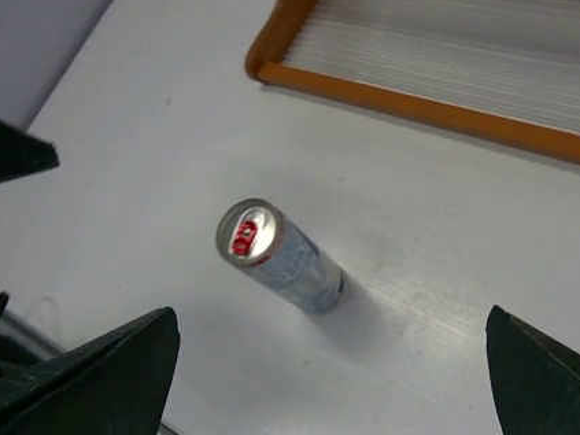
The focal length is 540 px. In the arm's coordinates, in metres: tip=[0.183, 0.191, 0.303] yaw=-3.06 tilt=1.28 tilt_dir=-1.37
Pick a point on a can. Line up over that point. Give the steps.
Can: pixel (259, 242)
Going straight down, the gripper lands at: (487, 420)
Gap right in the image ≈ -0.126 m
Gap up in the image ≈ 0.111 m
Image right, in the arm's axes = (cos(yaw), sin(yaw)) = (cos(-3.06), sin(-3.06)) = (-0.997, -0.082)
Image up, in the arm's axes = (-sin(yaw), cos(yaw)) = (0.082, -0.997)
Move = gap right × image right + gap up × image up = -0.126 × (-0.997, -0.082) + 0.111 × (0.082, -0.997) = (0.135, -0.100) m
Target = tip + move = (0.183, 0.191) + (0.135, -0.100) = (0.318, 0.091) m
Distance to move = √(0.135² + (-0.100)²) = 0.168 m
Lined up before moving (within 0.02 m)? 0.168 ≥ 0.02, so no
